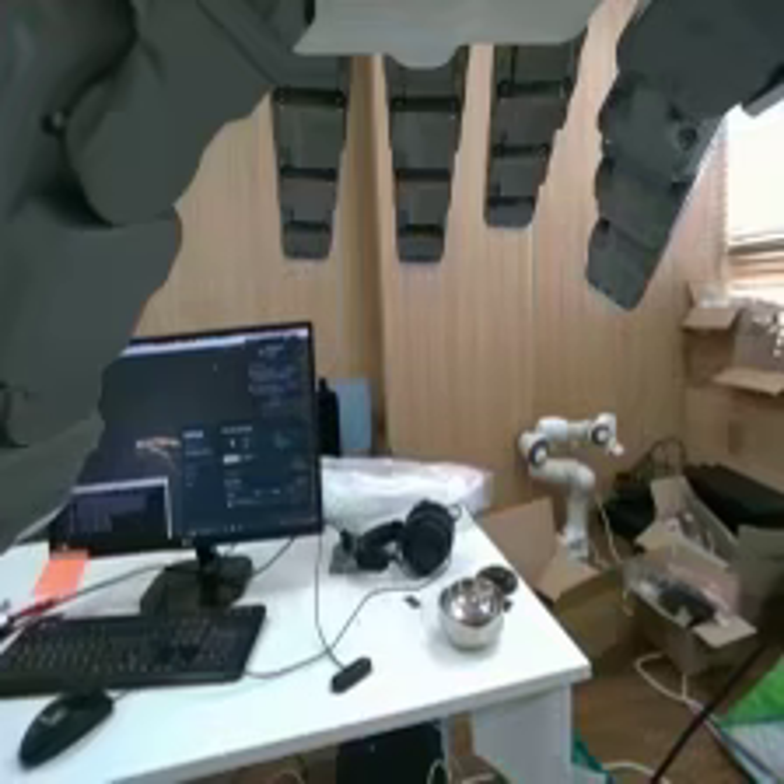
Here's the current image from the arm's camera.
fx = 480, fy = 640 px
<question>Ignoring the half of the frame that the mouse is in, which half remains to look at, right or left?</question>
<answer>Right</answer>
<question>If you slide a sheet of paper down over the printed photo from its top edge, which of the mouse or the monitor gets hidden first?</question>
<answer>The monitor</answer>
<question>Facing the camera, which way do I nudge the monitor so it gets nearer the mouse, my left or right?</question>
<answer>Right</answer>
<question>A shout from the camera bounces off each object. Which of the monitor or the mouse sends its echo back slower?</question>
<answer>The monitor</answer>
<question>A robot ignoring depth compares the image sizes of the monitor and the mouse. Would it overestimate or underestimate the true size of the mouse relative to the monitor?</question>
<answer>Overestimate</answer>
<question>For a grab at the centre of this view, which way would the grab be too far relative to the monitor, right or left?</question>
<answer>Right</answer>
